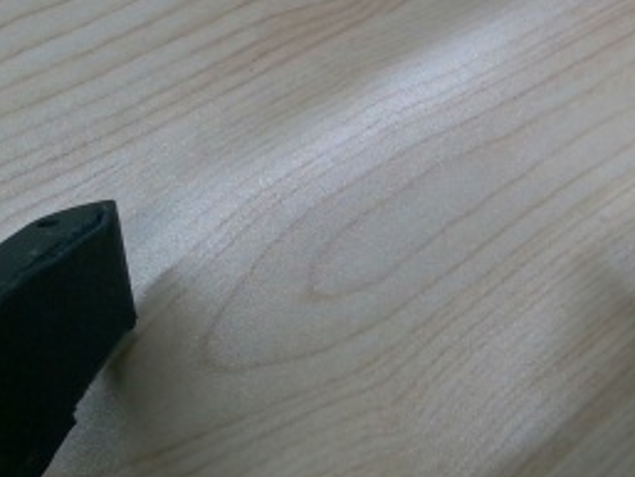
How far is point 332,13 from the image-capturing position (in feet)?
0.411

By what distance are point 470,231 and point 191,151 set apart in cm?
6.0

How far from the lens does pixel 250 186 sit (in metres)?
0.110

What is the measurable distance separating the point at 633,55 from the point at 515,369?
77 millimetres

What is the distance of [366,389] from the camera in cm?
9.7

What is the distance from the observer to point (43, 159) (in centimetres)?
11.8

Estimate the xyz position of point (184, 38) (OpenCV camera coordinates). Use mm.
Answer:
(-31, -47, 127)

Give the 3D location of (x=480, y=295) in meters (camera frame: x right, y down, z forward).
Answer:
(0.031, 0.011, 0.101)

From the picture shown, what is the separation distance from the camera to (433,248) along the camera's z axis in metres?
0.104

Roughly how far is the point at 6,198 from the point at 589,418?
4.81 inches

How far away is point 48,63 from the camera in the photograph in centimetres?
12.7

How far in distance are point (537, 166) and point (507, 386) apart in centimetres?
4.5

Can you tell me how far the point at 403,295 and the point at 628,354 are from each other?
1.69 inches

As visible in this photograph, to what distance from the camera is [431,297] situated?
0.102 meters

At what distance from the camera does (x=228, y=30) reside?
12.7cm

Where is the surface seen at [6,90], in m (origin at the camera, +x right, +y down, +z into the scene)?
(-0.070, -0.033, 0.125)

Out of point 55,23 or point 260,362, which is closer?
point 260,362

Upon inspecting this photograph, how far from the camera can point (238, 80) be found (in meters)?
0.120

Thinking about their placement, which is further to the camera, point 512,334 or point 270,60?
point 270,60

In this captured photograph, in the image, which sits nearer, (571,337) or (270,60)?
(571,337)

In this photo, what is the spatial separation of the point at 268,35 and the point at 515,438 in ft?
0.326
